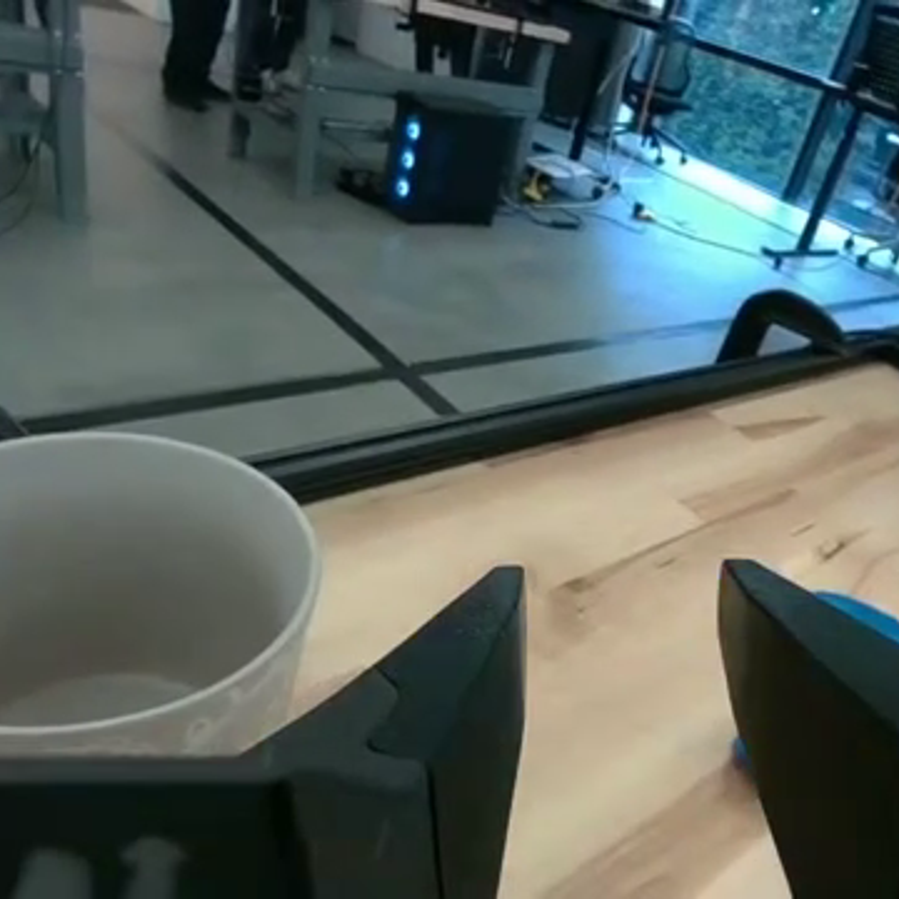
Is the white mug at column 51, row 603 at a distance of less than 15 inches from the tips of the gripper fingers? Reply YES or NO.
YES
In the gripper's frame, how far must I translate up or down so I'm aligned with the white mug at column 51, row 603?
down 2.5 inches
